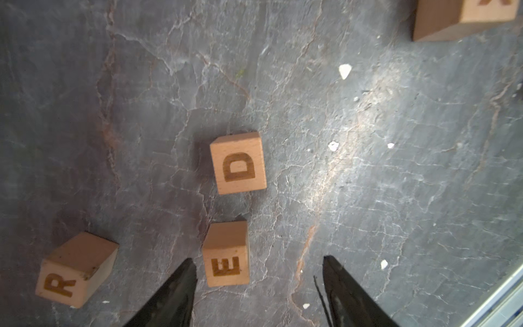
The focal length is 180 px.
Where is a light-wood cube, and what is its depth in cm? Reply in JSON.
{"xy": [77, 267], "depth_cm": 12.7}
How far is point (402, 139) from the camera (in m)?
0.14
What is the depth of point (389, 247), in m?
0.16
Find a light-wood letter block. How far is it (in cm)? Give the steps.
Location: (226, 243)
Edge pixels: (203, 255), (249, 252)
Size in the image = √((249 − 203)² + (255 − 252)²) = 46 px
Real size ≈ 3.1 cm
Distance from the camera = focal length × real size / size in the image = 180 × 3.1 / 46 = 12.1 cm
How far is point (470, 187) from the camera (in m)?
0.15
